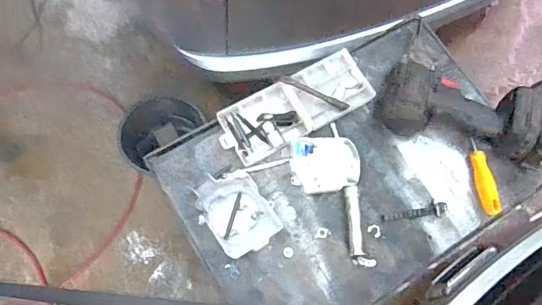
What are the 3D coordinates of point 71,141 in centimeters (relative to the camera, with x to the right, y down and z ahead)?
(-66.7, -3.5, 148.4)

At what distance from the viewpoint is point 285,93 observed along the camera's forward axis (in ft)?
2.075

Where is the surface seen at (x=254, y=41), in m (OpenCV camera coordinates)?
(-0.049, -0.332, 1.320)

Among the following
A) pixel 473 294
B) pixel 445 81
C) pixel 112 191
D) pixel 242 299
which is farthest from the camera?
pixel 112 191

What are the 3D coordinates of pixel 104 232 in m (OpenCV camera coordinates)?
(-0.523, 0.253, 1.397)

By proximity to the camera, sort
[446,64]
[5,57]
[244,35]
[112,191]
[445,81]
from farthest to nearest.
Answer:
[5,57] → [112,191] → [244,35] → [446,64] → [445,81]

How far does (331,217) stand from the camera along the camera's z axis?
59.4 cm

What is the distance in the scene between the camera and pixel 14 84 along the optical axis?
1.543 meters

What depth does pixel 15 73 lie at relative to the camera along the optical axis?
1567 millimetres

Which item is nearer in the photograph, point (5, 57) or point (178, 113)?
point (178, 113)

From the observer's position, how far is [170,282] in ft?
4.376

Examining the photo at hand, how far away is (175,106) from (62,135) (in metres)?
0.431

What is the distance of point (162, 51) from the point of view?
1.570m

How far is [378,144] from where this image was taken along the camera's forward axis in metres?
0.632

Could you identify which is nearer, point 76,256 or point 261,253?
point 261,253

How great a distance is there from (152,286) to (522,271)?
39.73 inches

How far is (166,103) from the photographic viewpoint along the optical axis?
136.3cm

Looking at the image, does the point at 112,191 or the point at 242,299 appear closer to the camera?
the point at 242,299

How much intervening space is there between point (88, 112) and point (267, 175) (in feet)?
3.664

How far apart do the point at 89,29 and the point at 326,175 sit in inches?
54.02

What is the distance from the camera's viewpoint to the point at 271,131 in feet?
2.007

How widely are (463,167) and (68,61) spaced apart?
1.423 metres

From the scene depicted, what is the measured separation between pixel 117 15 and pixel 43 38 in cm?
27.9
